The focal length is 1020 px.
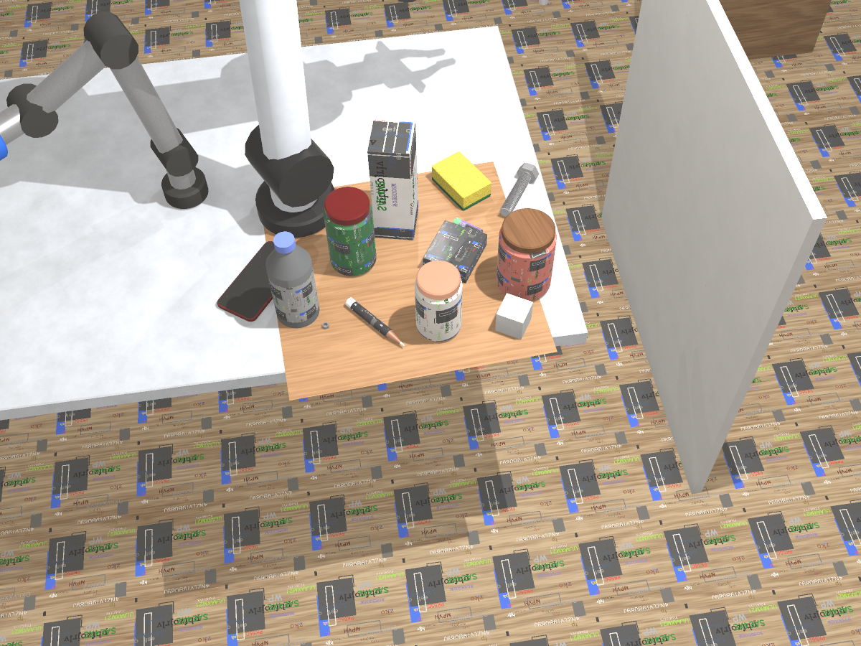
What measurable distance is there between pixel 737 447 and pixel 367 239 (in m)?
1.02

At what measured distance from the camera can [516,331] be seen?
60.67 inches

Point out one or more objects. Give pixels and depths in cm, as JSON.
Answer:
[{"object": "block", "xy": [514, 316], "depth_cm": 152.4}, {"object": "jar", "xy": [438, 301], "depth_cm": 146.6}]

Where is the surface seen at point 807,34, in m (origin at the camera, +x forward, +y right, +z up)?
(2.802, 1.032, 0.791)

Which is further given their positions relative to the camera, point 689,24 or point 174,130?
point 689,24

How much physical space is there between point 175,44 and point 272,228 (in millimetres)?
1484

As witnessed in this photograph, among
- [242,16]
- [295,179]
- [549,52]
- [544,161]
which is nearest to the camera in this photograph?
[242,16]

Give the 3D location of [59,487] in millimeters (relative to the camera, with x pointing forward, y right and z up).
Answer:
(2113, -767, -339)

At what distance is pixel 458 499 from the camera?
6.846 ft

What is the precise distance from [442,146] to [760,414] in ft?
3.09

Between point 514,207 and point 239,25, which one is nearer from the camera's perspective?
point 514,207

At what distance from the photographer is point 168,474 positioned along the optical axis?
2.13 meters

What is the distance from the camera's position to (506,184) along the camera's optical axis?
1.74 meters

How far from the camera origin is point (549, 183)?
8.495 feet

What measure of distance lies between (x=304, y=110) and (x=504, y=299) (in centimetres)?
40.8

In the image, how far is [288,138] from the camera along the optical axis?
5.015 ft

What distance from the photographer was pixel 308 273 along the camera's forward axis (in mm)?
1485

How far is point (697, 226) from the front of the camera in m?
1.85
